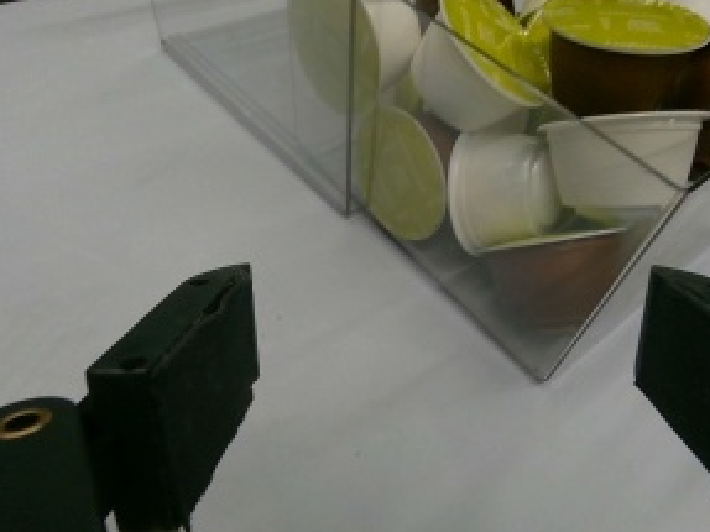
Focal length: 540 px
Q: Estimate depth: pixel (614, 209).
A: about 200 mm
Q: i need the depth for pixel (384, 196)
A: about 301 mm
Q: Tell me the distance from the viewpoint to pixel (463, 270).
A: about 280 mm
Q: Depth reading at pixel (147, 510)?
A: about 74 mm
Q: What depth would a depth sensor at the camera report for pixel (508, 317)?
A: about 268 mm
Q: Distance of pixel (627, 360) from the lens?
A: about 280 mm
